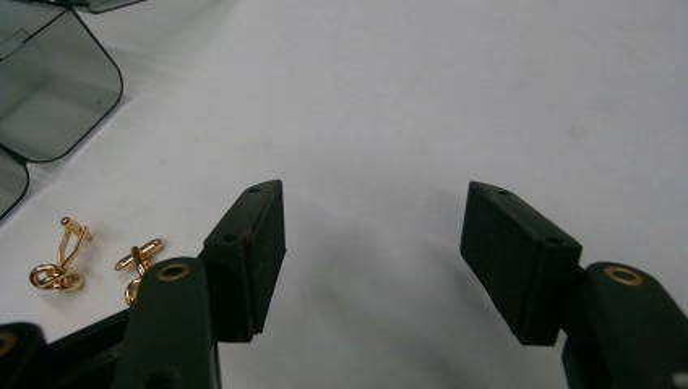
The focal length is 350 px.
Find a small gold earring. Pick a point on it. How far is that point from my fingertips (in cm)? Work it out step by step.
Where the fingertips would meet: pixel (371, 214), depth ≈ 11.2 cm
Small gold earring: pixel (51, 276), depth ≈ 12.3 cm
Ahead = object depth - fingertip depth = 12.3 - 11.2 = 1.1 cm
Right of the fingertips ≈ -11.1 cm
Down from the fingertips ≈ 2.2 cm
Straight-line distance = √(ahead² + right² + down²) = √(1.1² + (-11.1)² + 2.2²) = 11.4 cm
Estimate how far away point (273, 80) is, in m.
0.174
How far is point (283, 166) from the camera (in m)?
0.144
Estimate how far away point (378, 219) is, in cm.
12.6
